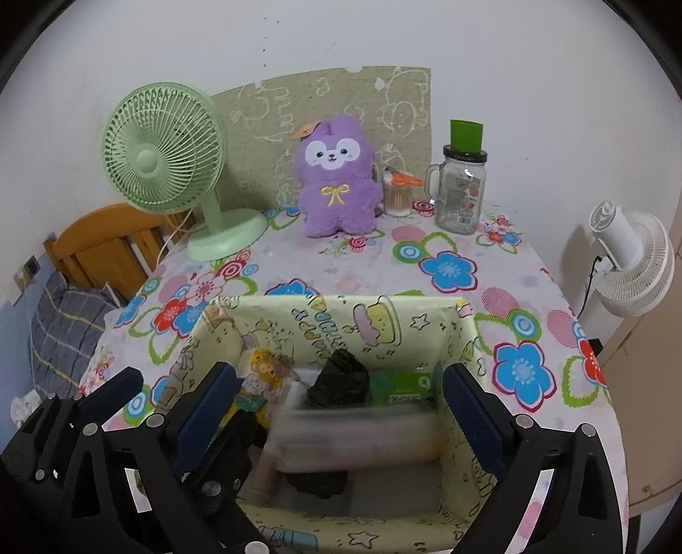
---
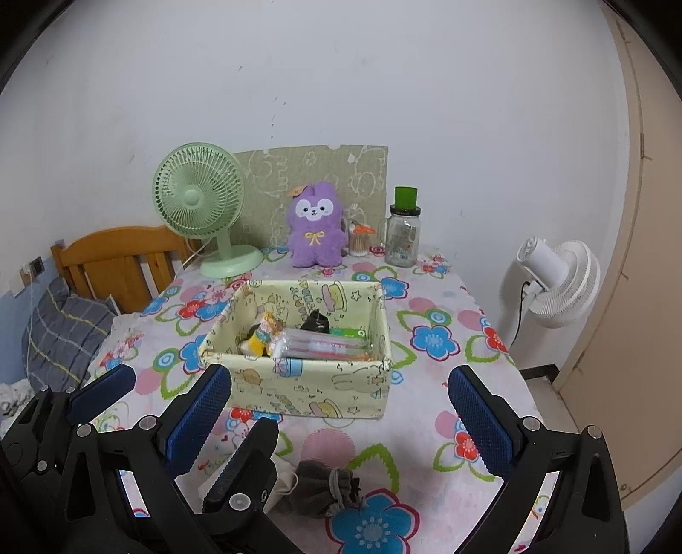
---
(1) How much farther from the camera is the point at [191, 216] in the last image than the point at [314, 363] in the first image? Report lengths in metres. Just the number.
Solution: 0.24
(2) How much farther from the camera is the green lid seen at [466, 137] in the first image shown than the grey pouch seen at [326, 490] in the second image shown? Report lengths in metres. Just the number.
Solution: 0.12
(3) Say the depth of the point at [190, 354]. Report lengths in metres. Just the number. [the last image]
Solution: 0.36
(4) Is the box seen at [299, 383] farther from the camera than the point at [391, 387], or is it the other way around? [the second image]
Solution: point at [391, 387]
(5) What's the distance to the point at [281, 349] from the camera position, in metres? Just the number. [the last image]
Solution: 0.27
